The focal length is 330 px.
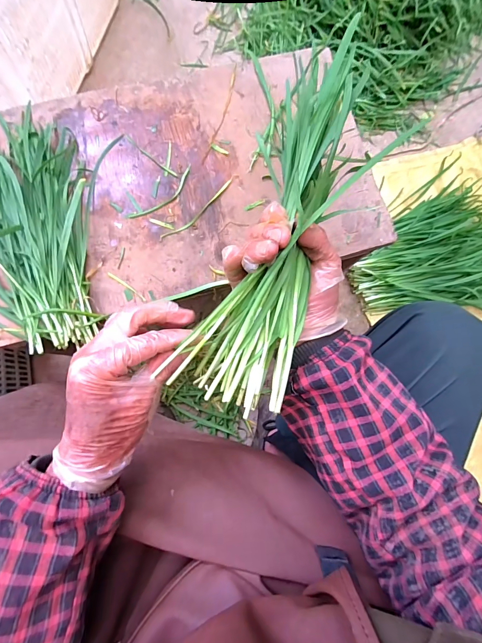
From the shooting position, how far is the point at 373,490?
0.274 meters

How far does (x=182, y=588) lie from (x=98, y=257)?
407 millimetres

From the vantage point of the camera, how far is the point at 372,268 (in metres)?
0.733

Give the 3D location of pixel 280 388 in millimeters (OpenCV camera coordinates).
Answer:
(31, 53, 257)

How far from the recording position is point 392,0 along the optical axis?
76.1cm

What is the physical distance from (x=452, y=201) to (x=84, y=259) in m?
0.809

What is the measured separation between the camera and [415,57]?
822 millimetres

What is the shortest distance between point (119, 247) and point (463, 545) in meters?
0.504

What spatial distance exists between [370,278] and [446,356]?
0.420 meters

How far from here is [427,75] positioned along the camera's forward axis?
0.843 m

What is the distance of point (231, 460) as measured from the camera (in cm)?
37.9

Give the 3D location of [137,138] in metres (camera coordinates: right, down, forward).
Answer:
(-0.158, -0.280, 0.501)

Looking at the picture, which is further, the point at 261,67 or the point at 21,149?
the point at 261,67

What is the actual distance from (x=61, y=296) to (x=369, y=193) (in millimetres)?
471

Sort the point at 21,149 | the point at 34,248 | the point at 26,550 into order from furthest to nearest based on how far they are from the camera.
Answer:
1. the point at 21,149
2. the point at 34,248
3. the point at 26,550

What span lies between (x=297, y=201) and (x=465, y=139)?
2.822 feet

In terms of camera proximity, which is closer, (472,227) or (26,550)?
(26,550)

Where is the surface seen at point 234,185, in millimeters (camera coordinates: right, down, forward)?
(-10, -208, 500)

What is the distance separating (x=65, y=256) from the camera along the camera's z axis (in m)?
0.432

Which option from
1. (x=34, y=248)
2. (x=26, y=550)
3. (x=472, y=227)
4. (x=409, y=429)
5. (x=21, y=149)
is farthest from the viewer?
(x=472, y=227)

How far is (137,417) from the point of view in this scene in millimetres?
245

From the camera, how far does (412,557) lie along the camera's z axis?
27.8 cm

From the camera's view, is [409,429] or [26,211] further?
[26,211]
